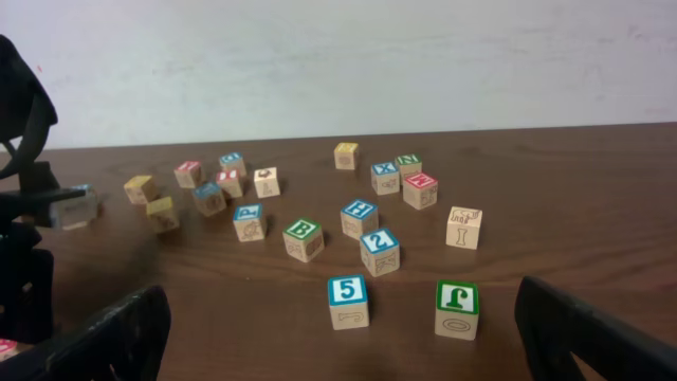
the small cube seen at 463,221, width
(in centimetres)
2.9 cm
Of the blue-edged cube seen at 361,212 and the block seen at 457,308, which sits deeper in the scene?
The blue-edged cube
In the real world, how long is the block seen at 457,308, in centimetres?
4.1 cm
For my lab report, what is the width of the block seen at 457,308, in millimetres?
29 mm
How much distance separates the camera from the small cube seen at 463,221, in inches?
13.1 in
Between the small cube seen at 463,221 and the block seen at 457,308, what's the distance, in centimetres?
10.5 cm
